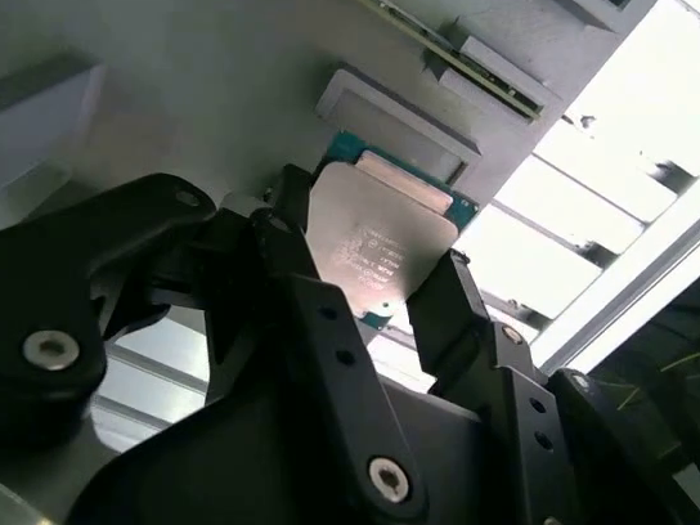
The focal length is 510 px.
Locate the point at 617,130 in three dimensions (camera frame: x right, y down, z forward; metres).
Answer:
(0.097, -0.048, 0.186)

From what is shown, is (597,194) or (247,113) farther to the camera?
(597,194)

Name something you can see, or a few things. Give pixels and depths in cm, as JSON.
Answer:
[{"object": "cpu", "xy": [376, 252], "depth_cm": 14.6}]

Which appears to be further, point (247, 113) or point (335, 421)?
point (247, 113)

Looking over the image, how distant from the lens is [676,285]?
22.0 centimetres

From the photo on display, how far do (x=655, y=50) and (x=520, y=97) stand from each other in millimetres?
59

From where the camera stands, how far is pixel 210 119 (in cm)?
17.7

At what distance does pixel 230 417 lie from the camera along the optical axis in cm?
6.9

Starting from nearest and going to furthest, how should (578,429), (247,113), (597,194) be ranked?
(578,429) < (247,113) < (597,194)

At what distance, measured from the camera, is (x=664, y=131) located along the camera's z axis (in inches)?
7.33

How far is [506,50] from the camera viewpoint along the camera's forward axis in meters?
0.164

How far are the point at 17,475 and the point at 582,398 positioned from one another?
0.326 feet

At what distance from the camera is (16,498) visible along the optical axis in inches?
2.08

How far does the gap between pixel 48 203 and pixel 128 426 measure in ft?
0.456

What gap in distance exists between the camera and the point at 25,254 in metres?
0.071

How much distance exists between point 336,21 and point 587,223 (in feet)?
0.412

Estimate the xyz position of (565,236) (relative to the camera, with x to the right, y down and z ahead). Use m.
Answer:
(0.088, -0.011, 0.210)

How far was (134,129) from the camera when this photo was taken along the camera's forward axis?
18.0 cm
